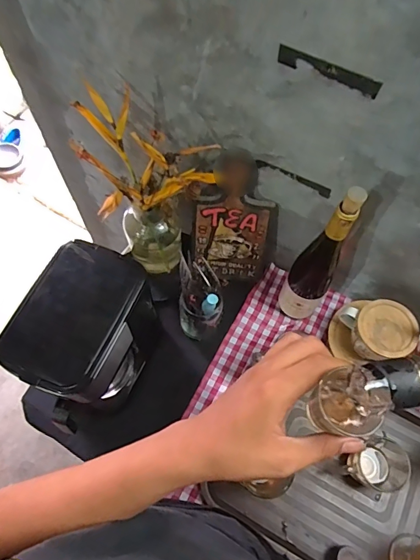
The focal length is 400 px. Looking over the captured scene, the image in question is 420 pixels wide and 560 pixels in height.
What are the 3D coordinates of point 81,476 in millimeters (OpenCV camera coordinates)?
(-107, 163, 334)

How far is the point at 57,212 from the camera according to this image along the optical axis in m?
1.880

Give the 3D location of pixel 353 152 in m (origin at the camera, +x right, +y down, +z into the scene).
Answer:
(0.184, -0.164, 0.518)

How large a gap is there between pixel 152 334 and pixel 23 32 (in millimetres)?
545

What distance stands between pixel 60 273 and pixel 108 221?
0.552 m

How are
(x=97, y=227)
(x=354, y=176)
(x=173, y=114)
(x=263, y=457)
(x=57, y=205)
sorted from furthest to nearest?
(x=57, y=205) > (x=97, y=227) > (x=173, y=114) > (x=354, y=176) > (x=263, y=457)

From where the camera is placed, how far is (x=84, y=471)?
13.28 inches

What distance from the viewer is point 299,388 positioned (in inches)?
11.63

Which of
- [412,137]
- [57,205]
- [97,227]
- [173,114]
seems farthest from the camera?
[57,205]

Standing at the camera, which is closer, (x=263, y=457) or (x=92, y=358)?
(x=263, y=457)

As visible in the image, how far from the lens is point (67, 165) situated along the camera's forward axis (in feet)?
3.042

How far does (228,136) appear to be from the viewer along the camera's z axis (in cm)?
60.4

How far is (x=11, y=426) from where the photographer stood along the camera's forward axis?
1.302 metres

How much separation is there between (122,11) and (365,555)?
0.852 m

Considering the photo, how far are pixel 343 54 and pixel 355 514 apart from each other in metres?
0.662

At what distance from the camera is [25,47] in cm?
67.1

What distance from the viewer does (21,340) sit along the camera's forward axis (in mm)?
501

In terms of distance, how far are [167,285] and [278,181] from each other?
319 mm

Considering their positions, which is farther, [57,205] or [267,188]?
[57,205]

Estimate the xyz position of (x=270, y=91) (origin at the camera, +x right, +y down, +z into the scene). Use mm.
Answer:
(76, -237, 505)

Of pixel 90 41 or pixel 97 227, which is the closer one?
pixel 90 41

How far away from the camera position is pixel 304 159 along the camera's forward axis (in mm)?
567

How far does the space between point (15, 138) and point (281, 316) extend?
1.794 metres
